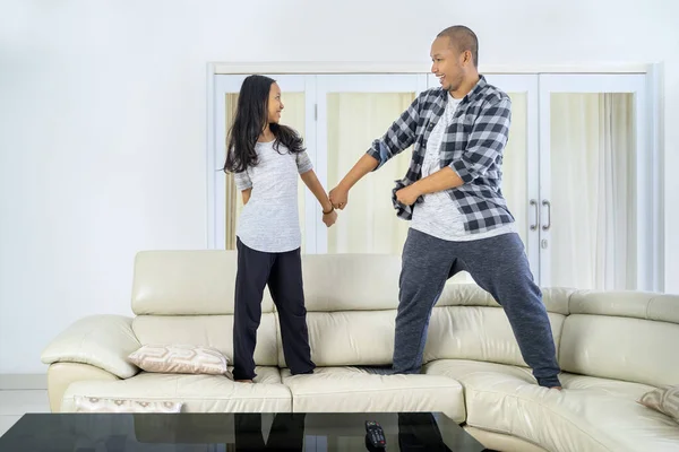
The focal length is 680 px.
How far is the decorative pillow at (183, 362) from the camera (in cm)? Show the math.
Opposite edges: (127, 358), (227, 360)
Physical size ≈ 35.7 cm
Apparent size = √((227 − 127)² + (360 − 358)²) = 100 px
Distance from the camera = focal length × physical size / apparent size = 680 × 35.7 / 100 = 242.8 cm
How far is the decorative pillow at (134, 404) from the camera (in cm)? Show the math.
Opposite edges: (73, 403), (182, 408)
Physical size ≈ 32.7 cm
Apparent size = √((182 − 73)² + (408 − 403)²) = 109 px
Distance from the camera = focal length × physical size / apparent size = 680 × 32.7 / 109 = 204.0 cm
